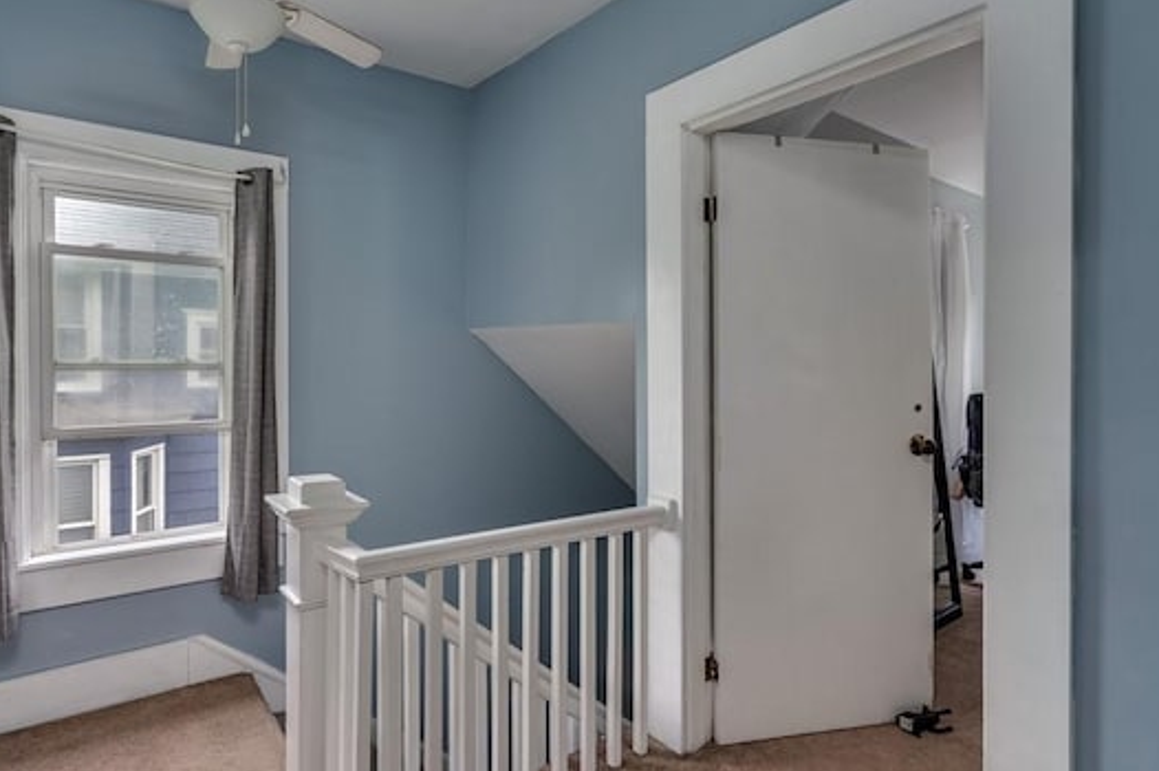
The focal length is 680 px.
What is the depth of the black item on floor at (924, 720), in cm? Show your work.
Edges: (895, 720), (952, 713)
Actual size ≈ 17.7 cm
Size in the image = sqrt((952 - 895)^2 + (720 - 713)^2) = 57 px
Distance = focal length * actual size / size in the image = 680 * 17.7 / 57 = 211.2 cm
